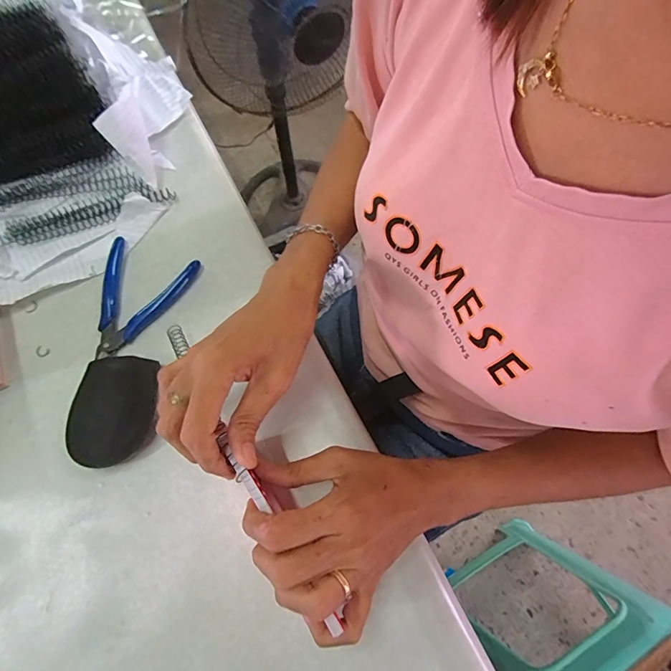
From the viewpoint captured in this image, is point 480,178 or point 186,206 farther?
point 186,206

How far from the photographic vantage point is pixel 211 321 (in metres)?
0.39

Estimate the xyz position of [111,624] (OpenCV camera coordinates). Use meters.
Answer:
(-0.163, 0.210, 0.300)

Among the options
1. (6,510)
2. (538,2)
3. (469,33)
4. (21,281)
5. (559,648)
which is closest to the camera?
(538,2)

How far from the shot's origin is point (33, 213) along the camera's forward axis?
1.365ft

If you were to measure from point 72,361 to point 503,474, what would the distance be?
0.38 meters

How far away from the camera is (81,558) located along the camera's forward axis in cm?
31.8

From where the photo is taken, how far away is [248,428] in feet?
0.86

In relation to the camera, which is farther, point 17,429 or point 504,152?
point 17,429

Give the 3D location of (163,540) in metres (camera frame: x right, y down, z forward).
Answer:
(-0.133, 0.159, 0.321)

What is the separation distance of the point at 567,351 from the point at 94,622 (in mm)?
369

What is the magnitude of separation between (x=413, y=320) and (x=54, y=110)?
0.44 m

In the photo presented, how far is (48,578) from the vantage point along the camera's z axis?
1.031 ft

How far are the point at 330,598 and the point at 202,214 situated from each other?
35.2 cm

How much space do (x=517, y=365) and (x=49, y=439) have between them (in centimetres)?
36.8

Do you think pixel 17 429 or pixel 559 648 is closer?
pixel 17 429

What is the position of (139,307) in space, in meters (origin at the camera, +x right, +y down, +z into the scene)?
(-0.180, -0.025, 0.380)

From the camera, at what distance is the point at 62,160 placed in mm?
434

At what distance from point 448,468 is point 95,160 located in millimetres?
457

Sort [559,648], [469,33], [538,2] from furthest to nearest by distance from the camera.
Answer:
[559,648]
[469,33]
[538,2]

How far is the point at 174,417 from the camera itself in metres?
0.25

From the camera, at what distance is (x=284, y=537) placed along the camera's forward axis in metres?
0.23

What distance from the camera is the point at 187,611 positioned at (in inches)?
11.91
